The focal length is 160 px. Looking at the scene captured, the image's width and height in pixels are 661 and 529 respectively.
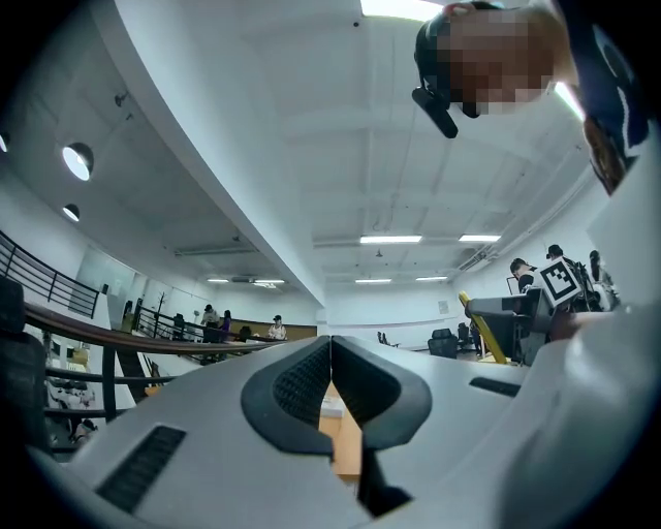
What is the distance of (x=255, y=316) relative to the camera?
7.042 metres

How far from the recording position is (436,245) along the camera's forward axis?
433.2 centimetres

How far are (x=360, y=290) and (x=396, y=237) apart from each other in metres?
4.204

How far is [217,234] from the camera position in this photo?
425.1cm

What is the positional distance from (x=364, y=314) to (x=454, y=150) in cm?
622.1

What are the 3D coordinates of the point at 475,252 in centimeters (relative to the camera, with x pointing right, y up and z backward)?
(527.5, 37.4, -447.2)

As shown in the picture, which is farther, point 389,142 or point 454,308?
point 454,308

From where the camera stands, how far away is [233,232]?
4201 mm

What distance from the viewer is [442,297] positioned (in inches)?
248.64

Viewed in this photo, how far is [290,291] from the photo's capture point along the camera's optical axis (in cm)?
731.9

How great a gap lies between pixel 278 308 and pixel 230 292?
295.7cm

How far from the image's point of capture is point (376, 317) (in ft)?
20.783

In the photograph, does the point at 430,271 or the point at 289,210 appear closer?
the point at 289,210

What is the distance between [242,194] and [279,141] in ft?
5.108

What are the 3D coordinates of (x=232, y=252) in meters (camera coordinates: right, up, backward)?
(-3.412, 0.358, -4.920)

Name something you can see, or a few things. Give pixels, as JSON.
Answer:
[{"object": "railing", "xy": [155, 341]}]

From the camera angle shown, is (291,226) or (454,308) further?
(454,308)

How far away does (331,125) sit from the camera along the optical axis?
2009mm
